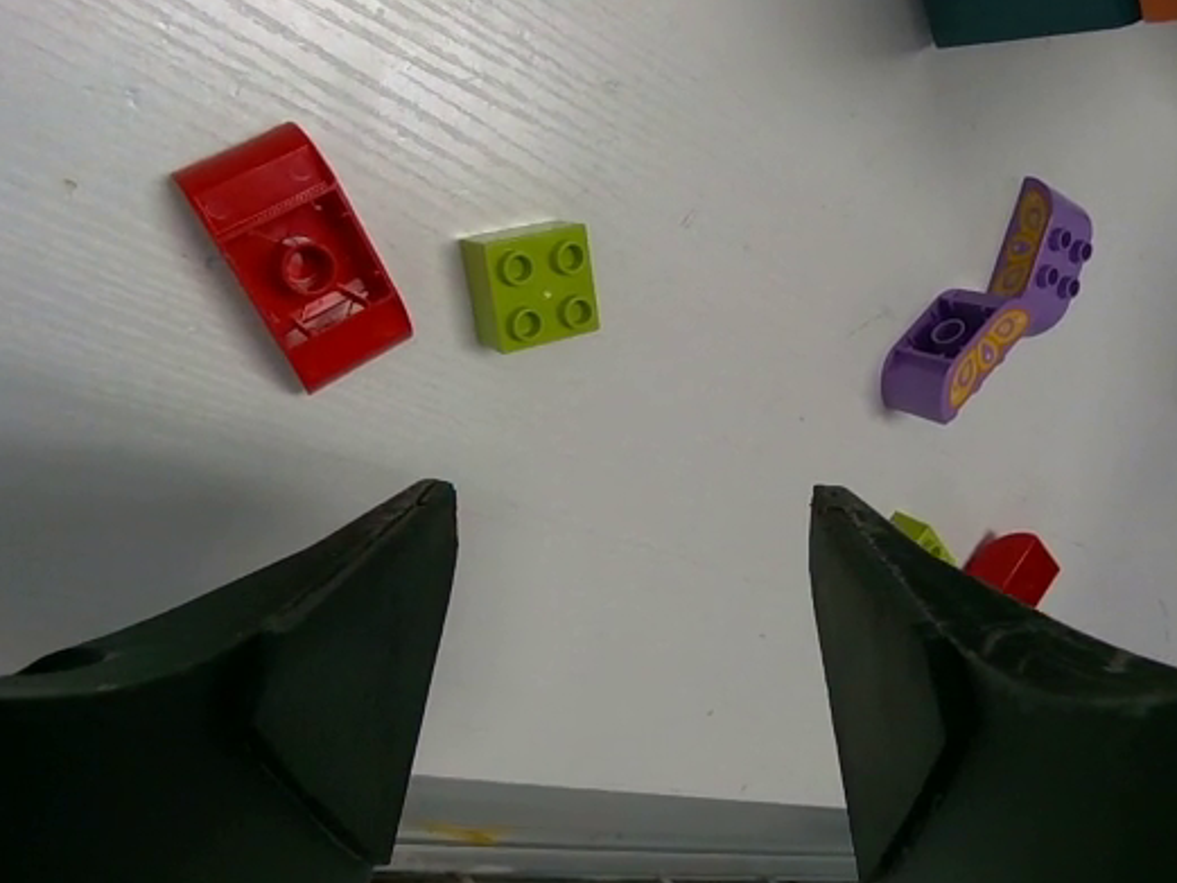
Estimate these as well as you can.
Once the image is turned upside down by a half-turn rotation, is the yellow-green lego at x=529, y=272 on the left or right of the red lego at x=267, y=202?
left

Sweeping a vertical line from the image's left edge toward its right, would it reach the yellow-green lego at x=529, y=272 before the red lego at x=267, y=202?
no

